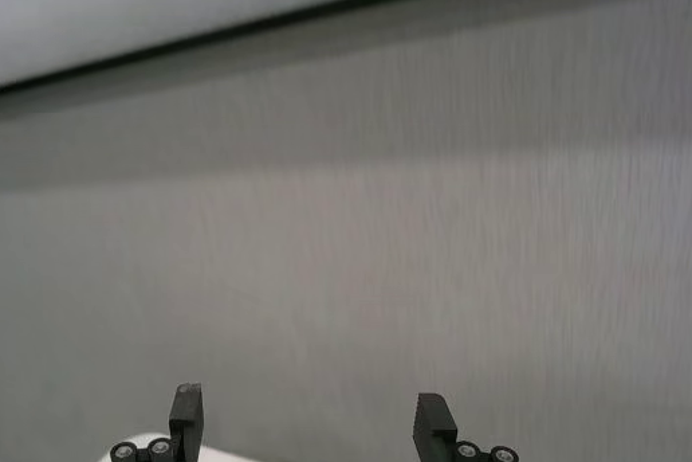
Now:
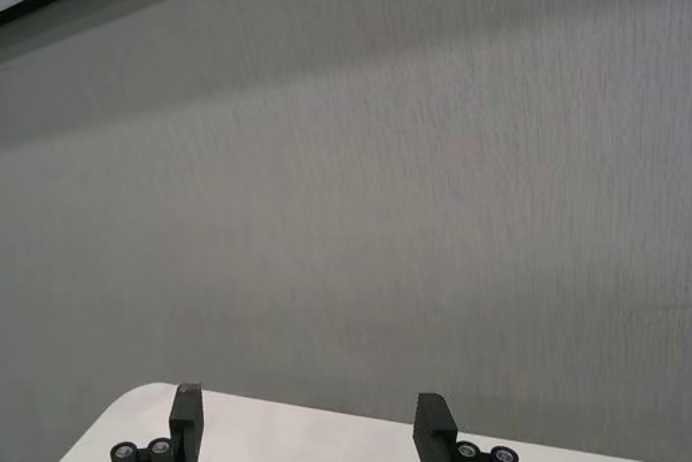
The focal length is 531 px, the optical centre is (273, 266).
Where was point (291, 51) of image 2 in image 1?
[315, 142]
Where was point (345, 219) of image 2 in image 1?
[351, 296]
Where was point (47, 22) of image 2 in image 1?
[83, 86]
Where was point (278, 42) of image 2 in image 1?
[303, 133]
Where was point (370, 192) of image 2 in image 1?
[378, 275]
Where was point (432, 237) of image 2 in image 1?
[433, 321]
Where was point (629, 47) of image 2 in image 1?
[625, 179]
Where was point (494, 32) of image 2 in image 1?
[504, 151]
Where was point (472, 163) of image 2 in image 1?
[476, 261]
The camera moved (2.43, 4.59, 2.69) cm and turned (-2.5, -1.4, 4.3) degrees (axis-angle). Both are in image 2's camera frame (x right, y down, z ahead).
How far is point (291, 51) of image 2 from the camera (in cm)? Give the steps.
In image 1: (315, 142)
Lens distortion: small
Corrected for the turn = (315, 142) rotated by (2.5, 1.4, -4.3) degrees = (318, 114)
Shift in y = 114 - 51 = 63 px
Pixels from centre = 114 - 266 = -152 px
Depth = (focal length * move down - pixels from centre * move ahead) / shift = (531 * 4.59 - (-152) * 2.69) / 63 = (2437.29 - (-408.88)) / 63 = 2846.17 / 63 = 45.2 cm
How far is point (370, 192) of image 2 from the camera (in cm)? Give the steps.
In image 1: (378, 275)
Lens distortion: small
Corrected for the turn = (378, 275) rotated by (2.5, 1.4, -4.3) degrees = (391, 243)
Shift in y = 243 - 192 = 51 px
Pixels from centre = 243 - 266 = -23 px
Depth = (focal length * move down - pixels from centre * move ahead) / shift = (531 * 4.59 - (-23) * 2.69) / 51 = (2437.29 - (-61.87)) / 51 = 2499.16 / 51 = 49.0 cm
